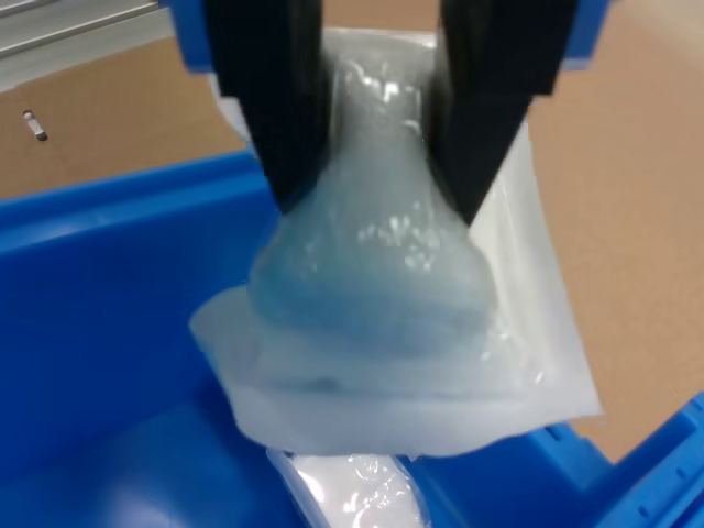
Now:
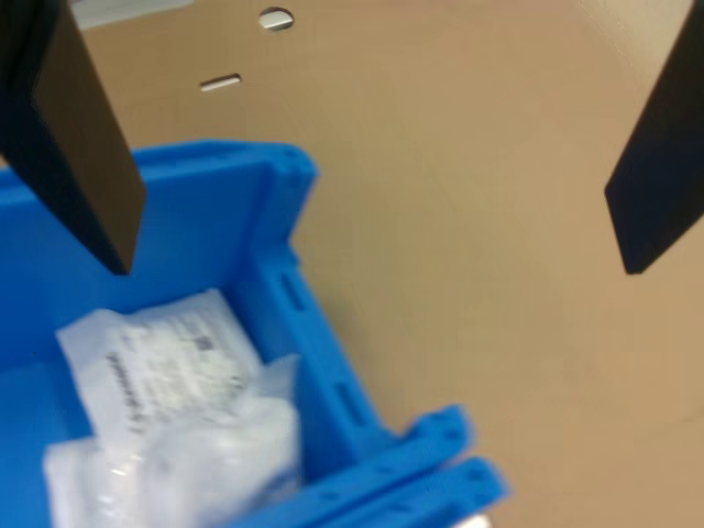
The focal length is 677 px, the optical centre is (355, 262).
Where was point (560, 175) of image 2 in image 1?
[637, 161]
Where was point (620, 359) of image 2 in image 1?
out of view
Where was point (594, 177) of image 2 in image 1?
[671, 160]
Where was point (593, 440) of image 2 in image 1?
out of view
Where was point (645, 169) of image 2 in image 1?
on the gripper
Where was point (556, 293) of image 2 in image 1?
[669, 280]
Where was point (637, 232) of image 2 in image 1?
on the gripper
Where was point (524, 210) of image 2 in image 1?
[612, 200]
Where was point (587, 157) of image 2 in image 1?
[658, 141]
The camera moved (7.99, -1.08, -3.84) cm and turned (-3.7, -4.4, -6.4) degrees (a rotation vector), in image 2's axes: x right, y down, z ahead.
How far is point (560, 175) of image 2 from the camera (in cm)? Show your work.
In image 1: (637, 161)
Lens distortion: small
With the camera's turn undone = (637, 161) rotated by (3.7, 4.4, 6.4) degrees = (716, 148)
Parallax in x = 716 - 560 = 156 px
Pixels from centre = 716 - 355 = 361 px
Depth = (focal length * move right - pixels from centre * move ahead) / parallax = (677 * 7.99 - 361 * (-3.84)) / 156 = (5409.23 - (-1386.24)) / 156 = 6795.47 / 156 = 43.6 cm
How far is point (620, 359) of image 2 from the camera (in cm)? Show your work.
In image 1: out of view, so can't triangulate
Depth by eye ≈ 37.6 cm
